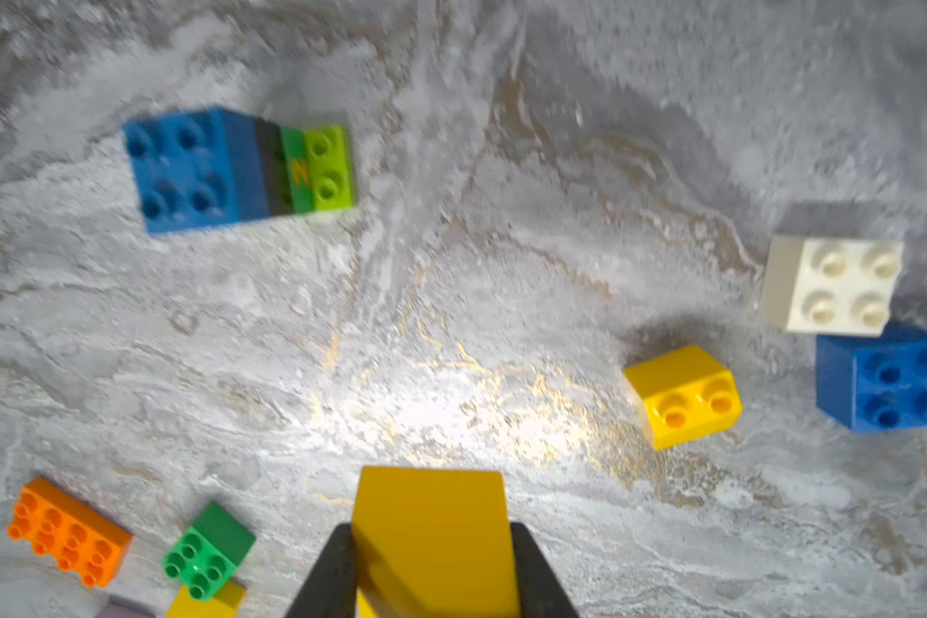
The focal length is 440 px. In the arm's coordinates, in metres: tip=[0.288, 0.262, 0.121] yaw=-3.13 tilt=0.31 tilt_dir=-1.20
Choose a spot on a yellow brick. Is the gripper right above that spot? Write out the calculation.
Yellow brick: at (431, 561)
Where the gripper would land: (437, 550)
Gap right in the picture ≈ 0.000 m
Gap up in the picture ≈ 0.009 m (as if seen from straight overhead; perspective puts the point's pixel below the landing spot)
Picture right, in the arm's axes = (cos(yaw), sin(yaw)) = (cos(-3.13), sin(-3.13)) = (-1.000, -0.012)
Picture up, in the arm's axes = (-sin(yaw), cos(yaw)) = (0.012, -1.000)
Move = gap right × picture right + gap up × picture up = 0.000 × (-1.000, -0.012) + 0.009 × (0.012, -1.000) = (0.000, -0.009) m
Goal = tip + move = (0.288, 0.262) + (0.000, -0.009) = (0.288, 0.253) m
Distance to move = √(0.000² + (-0.009)²) = 0.009 m
Lined up (within 0.02 m)? 0.009 < 0.02, so yes
